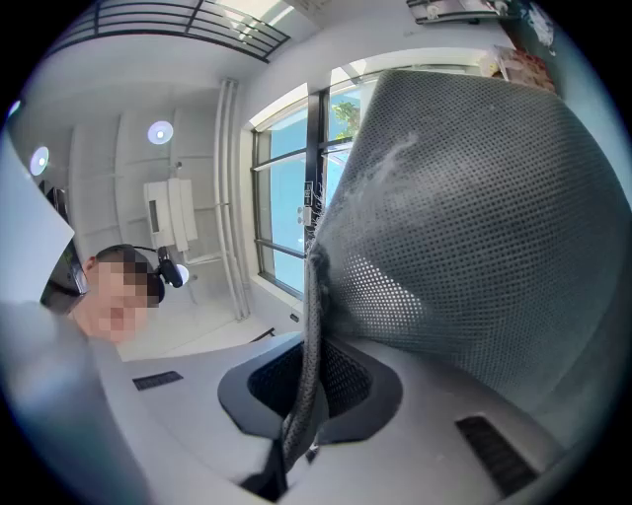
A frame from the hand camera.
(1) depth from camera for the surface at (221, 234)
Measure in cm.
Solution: 255.3
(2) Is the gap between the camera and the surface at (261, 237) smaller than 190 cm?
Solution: No
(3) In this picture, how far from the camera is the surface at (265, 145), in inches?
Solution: 89.9
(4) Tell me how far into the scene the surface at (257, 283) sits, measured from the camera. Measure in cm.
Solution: 290.3
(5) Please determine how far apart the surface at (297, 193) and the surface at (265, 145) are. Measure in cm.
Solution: 128.2
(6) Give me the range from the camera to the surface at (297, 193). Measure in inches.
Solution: 83.4
